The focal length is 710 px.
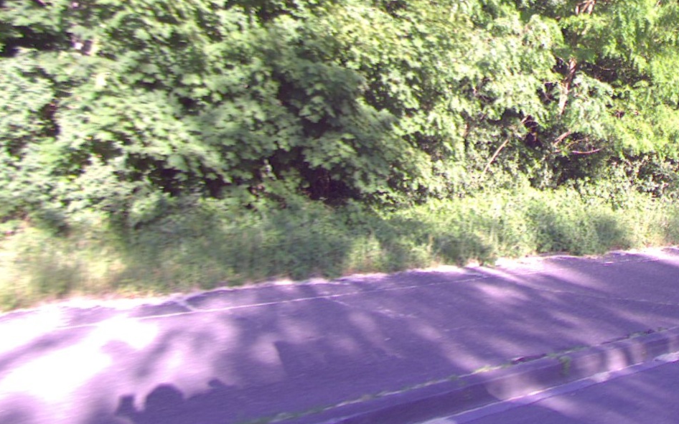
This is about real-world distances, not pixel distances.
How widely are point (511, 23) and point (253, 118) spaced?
4758 mm

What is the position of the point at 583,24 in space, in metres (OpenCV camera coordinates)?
(4.60, -3.41, 12.85)

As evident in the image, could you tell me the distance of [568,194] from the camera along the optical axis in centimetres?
1285

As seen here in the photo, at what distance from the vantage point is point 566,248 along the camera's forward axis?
410 inches

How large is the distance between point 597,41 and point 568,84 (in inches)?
60.0

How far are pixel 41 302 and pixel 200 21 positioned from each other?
3.69 m

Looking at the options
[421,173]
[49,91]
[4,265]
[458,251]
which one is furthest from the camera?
[421,173]

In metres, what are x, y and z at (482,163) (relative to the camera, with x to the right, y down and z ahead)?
(2.88, -0.93, 14.07)

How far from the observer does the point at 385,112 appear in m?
9.74

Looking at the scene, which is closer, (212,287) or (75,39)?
(212,287)

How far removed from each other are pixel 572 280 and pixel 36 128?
266 inches

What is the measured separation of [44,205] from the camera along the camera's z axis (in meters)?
8.77

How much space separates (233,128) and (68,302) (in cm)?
282

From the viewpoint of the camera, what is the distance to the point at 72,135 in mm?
8858

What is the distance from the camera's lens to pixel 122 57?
853 cm

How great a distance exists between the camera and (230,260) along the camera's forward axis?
26.1 ft

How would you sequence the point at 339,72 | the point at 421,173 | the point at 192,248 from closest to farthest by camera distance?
the point at 192,248 → the point at 339,72 → the point at 421,173

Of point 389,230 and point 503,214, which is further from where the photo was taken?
point 503,214

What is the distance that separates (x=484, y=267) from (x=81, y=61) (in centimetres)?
519

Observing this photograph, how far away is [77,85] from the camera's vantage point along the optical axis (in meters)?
8.14

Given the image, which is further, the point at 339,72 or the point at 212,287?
the point at 339,72

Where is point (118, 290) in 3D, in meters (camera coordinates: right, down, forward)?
(-2.04, 0.70, 7.14)

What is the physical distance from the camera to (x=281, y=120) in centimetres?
900
